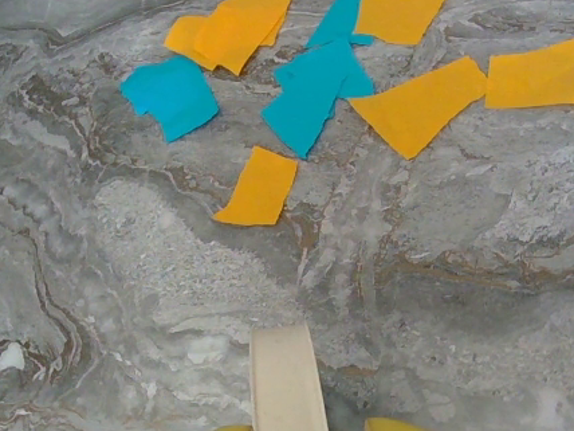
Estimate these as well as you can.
The spot at (177, 380) — depth, in millimeters?
Somewhere near 279 mm.
Out of the spot at (404, 224) and the spot at (93, 231), which is closer in?
The spot at (404, 224) is nearer the lens.
Camera-to-spot at (146, 363) range, in millimeters?
It's roughly 290 mm from the lens.
distance from camera to the spot at (318, 216), in millimeters?
I'd say 300 mm.
Say the depth of the spot at (476, 145). Report lengths in millimeters.
The camera is 290 mm from the spot at (476, 145).
